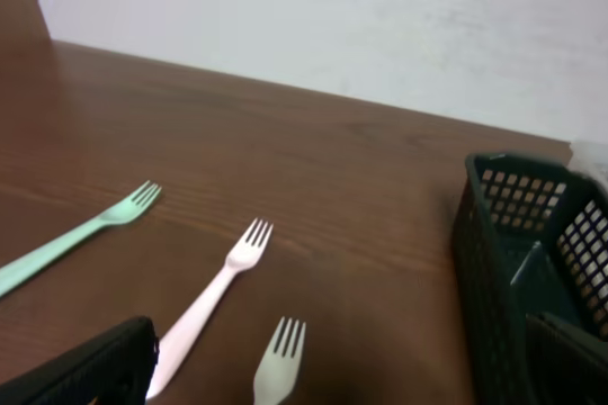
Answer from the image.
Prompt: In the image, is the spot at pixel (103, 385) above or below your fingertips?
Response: below

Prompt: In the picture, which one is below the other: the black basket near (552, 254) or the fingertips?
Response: the fingertips

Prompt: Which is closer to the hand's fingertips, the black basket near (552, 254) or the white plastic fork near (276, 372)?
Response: the white plastic fork

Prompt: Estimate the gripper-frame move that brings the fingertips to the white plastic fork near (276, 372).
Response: 47 mm left, then 134 mm down, then 95 mm forward

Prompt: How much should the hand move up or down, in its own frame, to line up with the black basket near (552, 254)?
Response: 134 mm down

